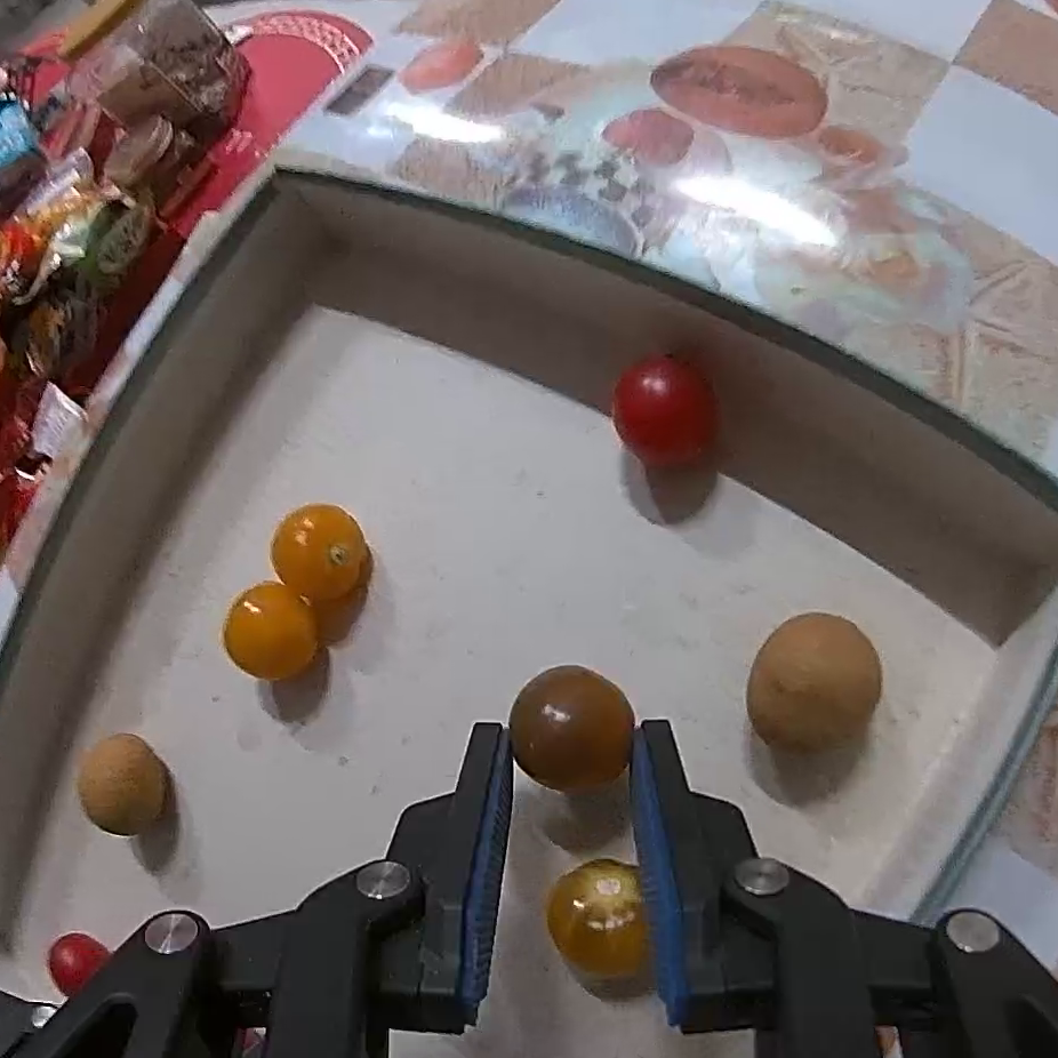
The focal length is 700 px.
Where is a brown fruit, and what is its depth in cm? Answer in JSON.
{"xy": [814, 679], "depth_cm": 11.1}
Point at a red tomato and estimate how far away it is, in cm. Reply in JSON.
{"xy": [662, 395], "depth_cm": 13.1}
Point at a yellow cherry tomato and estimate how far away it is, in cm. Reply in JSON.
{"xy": [269, 633], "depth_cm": 14.2}
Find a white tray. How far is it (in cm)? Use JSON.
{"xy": [414, 365], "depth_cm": 16.8}
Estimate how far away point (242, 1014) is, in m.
0.064
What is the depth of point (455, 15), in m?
0.201
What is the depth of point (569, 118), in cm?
17.5
